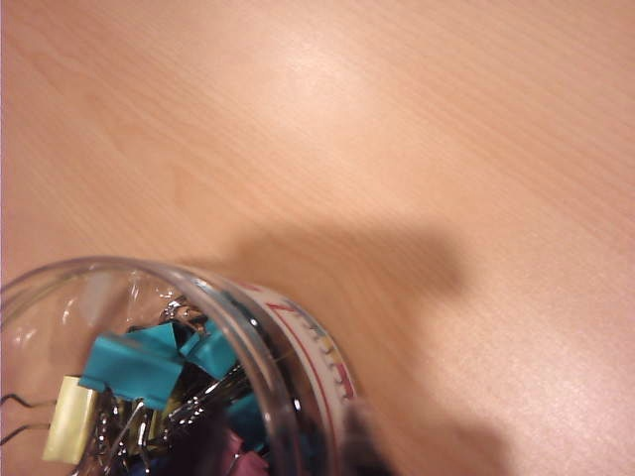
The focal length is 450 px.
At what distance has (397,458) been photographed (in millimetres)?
138

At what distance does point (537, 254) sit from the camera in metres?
0.139

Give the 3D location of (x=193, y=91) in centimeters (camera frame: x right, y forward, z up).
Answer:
(-5.4, 18.9, 6.0)

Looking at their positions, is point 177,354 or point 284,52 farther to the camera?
point 284,52

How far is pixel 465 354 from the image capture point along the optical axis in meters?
0.139

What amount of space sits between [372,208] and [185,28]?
0.119 meters

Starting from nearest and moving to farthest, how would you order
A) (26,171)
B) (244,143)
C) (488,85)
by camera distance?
(488,85)
(244,143)
(26,171)

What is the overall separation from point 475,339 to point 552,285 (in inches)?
1.10

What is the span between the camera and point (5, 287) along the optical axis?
0.193 metres

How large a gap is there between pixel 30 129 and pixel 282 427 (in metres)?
0.199

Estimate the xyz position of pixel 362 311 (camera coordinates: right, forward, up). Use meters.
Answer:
(0.013, 0.150, -0.025)

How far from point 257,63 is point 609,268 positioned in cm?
14.5

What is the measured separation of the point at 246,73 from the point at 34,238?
4.58 inches

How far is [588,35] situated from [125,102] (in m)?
0.181

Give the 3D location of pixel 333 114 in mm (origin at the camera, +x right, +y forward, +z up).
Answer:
(4, 168, 46)

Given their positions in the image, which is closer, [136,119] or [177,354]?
[177,354]

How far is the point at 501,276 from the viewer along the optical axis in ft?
0.462

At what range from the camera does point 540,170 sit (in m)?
0.144

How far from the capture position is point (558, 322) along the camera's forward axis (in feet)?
0.439

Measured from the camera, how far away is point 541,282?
13.7 centimetres

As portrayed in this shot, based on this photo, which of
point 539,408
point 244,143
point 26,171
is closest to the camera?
point 539,408

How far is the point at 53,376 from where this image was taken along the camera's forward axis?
0.588 ft

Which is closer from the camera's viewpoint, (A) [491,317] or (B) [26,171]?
(A) [491,317]
